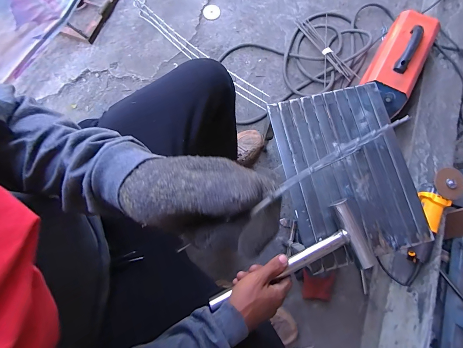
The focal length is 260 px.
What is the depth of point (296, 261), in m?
0.43
